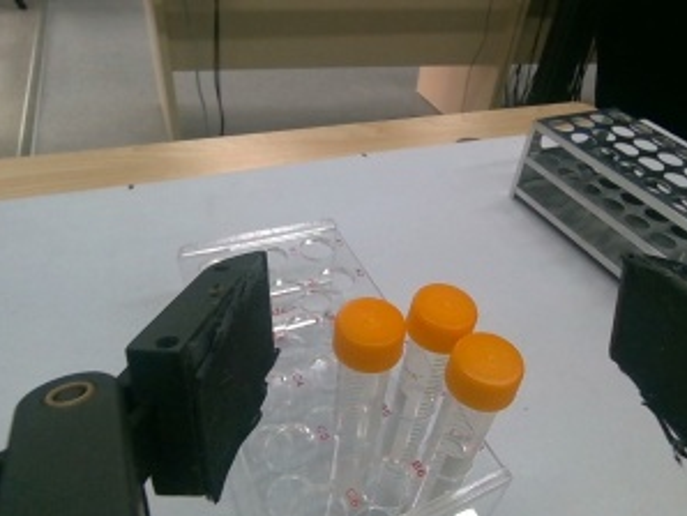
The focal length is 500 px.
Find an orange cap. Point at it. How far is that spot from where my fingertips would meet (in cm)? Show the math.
Where the fingertips would meet: at (436, 285), depth: about 11.2 cm
Orange cap: at (485, 367), depth: about 13.7 cm
Ahead = object depth - fingertip depth = 13.7 - 11.2 = 2.5 cm
Right of the fingertips: about 1.6 cm
Down from the fingertips: about 2.3 cm
Total distance = sqrt(ahead^2 + right^2 + down^2) = sqrt(2.5^2 + 1.6^2 + 2.3^2) = 3.8 cm
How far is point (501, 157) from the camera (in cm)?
49.6
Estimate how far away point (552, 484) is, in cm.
24.5
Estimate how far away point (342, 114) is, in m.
2.08
